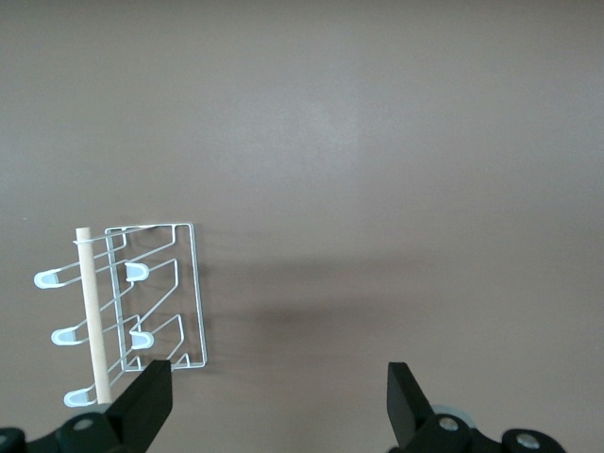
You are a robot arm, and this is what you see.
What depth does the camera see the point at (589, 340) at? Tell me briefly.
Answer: Maybe 56.4 cm.
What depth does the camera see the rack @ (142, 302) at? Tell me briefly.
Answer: Maybe 56.9 cm.
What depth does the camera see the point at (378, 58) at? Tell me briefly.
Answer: Maybe 52.2 cm.
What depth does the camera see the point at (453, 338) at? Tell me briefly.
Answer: Maybe 56.7 cm.
